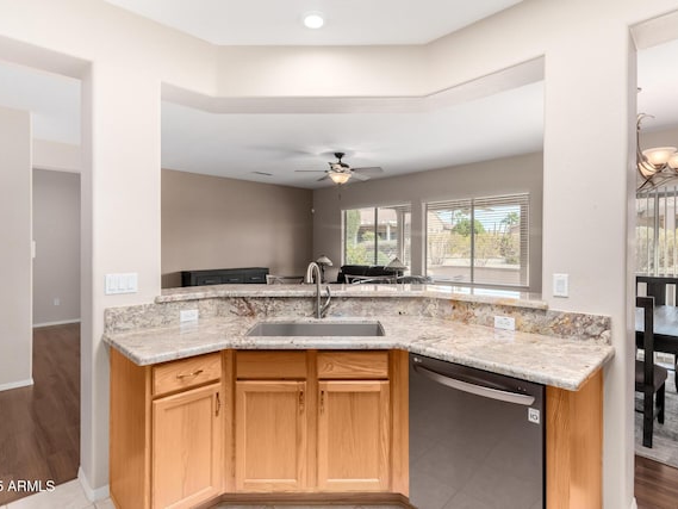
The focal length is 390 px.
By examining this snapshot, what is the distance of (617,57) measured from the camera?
67.2 inches

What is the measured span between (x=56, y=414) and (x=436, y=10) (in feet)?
12.9

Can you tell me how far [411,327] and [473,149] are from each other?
3.81m

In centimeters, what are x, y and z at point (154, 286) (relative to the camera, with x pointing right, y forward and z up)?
(-107, 229, -19)

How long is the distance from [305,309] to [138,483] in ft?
4.03

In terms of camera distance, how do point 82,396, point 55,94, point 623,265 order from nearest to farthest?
point 623,265, point 82,396, point 55,94

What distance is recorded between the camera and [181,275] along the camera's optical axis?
22.8ft

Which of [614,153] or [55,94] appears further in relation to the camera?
[55,94]

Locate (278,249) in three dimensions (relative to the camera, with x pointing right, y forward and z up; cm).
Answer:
(-131, 846, 10)

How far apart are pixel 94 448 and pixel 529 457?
214cm

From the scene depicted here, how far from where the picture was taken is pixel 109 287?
6.96 ft

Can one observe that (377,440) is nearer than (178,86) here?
Yes

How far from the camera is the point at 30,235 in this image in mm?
3755

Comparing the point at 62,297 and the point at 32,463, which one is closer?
the point at 32,463

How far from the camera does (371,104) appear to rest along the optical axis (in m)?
2.66

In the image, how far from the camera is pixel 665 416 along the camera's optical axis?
3029 millimetres

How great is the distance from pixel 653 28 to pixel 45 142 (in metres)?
6.21

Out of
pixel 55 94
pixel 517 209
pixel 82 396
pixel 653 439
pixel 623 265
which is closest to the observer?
pixel 623 265

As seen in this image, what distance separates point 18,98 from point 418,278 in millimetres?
4873

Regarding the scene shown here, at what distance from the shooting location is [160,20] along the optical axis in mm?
2296

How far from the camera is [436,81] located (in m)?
2.45

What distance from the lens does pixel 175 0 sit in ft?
6.93

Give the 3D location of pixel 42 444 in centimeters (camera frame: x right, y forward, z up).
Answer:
(-200, 269, -128)
